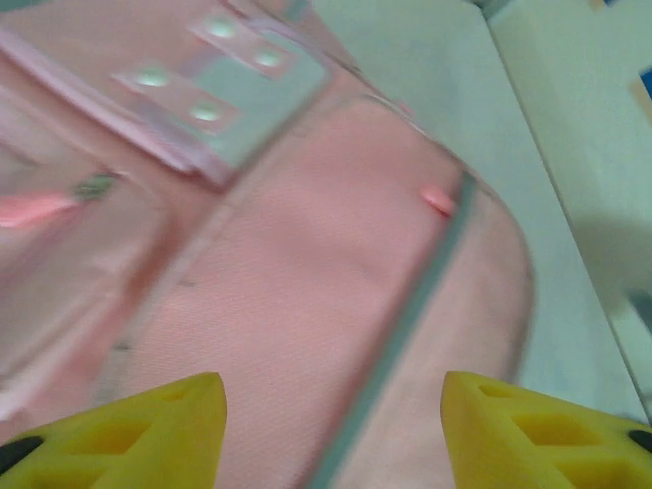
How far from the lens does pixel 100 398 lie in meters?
0.141

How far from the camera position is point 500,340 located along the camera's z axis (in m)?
0.194

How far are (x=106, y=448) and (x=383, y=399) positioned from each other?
11.8cm

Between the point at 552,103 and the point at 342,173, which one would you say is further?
the point at 552,103

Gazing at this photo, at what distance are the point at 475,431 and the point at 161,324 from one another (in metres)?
0.119

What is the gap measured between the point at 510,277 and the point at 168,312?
170 mm

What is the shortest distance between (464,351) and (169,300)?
0.429ft

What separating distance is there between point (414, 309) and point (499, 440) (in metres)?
0.121

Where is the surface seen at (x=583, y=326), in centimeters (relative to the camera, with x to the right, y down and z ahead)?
(32.2, 10.4, 49.8)

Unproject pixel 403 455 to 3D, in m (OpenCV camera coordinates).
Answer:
(0.032, 0.086, 0.162)

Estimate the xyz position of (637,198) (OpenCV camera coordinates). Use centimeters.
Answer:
(42.4, -6.2, 54.1)

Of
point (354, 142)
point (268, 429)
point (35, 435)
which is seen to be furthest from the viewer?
point (354, 142)

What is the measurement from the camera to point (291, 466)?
15.1cm

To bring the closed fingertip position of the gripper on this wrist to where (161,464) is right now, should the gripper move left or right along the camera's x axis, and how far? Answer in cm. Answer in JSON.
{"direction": "left", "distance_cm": 2.7}

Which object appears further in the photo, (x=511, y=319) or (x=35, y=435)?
(x=511, y=319)

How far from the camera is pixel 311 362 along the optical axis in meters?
0.167

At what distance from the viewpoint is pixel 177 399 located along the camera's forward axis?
77mm

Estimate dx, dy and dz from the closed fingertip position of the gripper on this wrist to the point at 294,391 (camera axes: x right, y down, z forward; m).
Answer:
(-0.014, 0.025, 0.068)

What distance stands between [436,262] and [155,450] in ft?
0.523

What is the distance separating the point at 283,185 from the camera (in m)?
0.189

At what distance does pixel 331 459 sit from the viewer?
0.154 meters

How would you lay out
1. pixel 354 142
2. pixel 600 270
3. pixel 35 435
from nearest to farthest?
1. pixel 35 435
2. pixel 354 142
3. pixel 600 270

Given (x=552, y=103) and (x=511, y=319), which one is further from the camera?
(x=552, y=103)

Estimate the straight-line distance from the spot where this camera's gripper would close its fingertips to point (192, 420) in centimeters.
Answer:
3.3

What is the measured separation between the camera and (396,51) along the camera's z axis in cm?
46.6

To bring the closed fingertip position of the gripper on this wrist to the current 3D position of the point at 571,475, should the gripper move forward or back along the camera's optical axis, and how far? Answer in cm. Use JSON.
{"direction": "back", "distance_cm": 3.6}

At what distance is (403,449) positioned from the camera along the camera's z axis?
163mm
